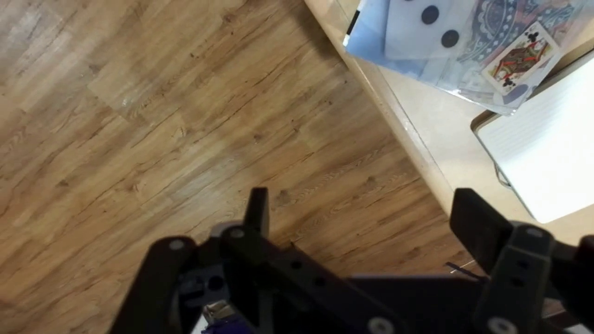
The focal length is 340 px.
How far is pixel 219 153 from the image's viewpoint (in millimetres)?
1277

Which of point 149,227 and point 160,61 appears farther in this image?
point 149,227

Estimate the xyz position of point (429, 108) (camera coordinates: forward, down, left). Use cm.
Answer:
(36.6, -6.3, -14.0)

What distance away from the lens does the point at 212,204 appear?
4.633 feet

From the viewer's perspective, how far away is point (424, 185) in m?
1.42

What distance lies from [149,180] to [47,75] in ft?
1.55

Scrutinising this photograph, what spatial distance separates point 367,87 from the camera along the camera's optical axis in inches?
14.07

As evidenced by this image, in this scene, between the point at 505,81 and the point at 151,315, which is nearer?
the point at 151,315

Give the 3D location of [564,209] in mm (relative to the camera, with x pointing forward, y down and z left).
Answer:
(442, 55, -345)

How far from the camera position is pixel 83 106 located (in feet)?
3.76

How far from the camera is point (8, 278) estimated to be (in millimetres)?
1591

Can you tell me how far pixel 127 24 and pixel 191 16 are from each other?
7.69 inches

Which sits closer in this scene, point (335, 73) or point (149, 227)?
point (335, 73)

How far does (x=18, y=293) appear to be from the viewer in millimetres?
1657

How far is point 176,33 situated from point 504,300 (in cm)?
114.0

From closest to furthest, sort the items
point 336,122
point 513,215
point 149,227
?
1. point 513,215
2. point 336,122
3. point 149,227

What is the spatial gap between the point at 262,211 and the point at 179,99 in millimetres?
1120

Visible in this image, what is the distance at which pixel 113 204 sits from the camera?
138.2cm

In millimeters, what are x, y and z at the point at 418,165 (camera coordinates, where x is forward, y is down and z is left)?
(410, -3, -144)

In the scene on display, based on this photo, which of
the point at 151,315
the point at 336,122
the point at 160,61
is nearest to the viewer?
the point at 151,315

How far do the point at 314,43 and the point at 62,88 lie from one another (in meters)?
0.83

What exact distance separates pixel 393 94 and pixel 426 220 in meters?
1.30

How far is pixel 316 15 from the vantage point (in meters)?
0.31
